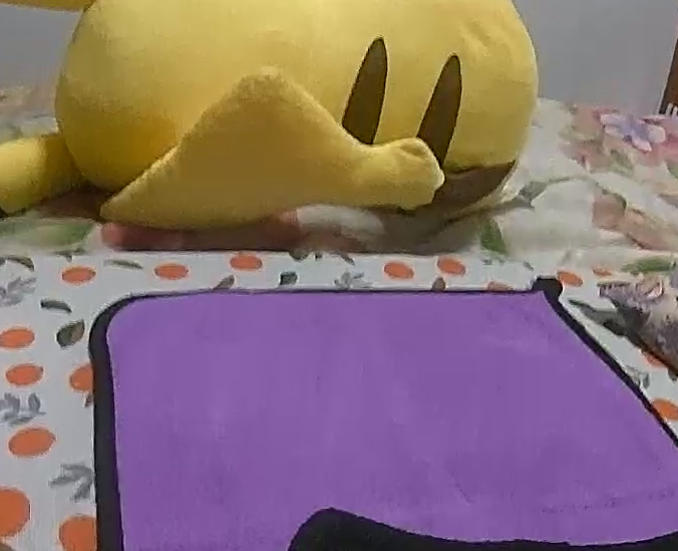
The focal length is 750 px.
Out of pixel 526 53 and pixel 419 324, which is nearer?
pixel 419 324

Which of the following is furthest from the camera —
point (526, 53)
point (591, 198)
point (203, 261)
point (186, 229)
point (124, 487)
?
point (591, 198)

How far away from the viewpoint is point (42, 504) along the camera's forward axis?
0.263m

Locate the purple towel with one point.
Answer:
(391,409)

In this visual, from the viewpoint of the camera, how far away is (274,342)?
1.263 feet

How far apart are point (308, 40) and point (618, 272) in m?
0.297

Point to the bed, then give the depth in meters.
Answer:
(642, 219), 0.736 meters

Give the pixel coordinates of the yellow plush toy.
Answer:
(291, 68)

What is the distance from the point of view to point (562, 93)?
5.913ft

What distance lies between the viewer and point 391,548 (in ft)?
0.552

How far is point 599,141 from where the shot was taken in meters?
0.938

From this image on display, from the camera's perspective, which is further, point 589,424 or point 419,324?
point 419,324

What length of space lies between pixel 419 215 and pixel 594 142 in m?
0.449

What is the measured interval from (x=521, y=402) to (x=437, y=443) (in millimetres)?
65

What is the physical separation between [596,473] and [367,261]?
0.222m

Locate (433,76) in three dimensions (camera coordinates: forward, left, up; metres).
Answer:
(0.553, -0.072, 0.152)

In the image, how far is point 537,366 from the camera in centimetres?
40.7

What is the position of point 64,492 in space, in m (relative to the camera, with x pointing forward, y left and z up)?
(0.270, 0.108, -0.083)

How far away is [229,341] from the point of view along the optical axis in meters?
0.378

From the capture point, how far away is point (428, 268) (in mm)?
505
